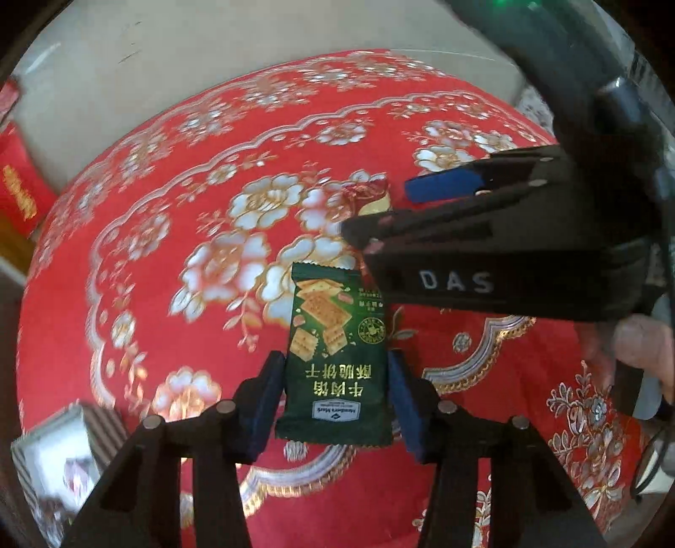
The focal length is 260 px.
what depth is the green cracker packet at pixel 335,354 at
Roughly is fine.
117 mm.
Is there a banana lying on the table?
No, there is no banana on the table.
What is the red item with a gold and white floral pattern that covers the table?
A tablecloth
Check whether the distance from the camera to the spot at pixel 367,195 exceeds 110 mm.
Yes.
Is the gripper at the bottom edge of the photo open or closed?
Its jaws are open, with a gap between the fingers.
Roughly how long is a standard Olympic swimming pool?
50 metres
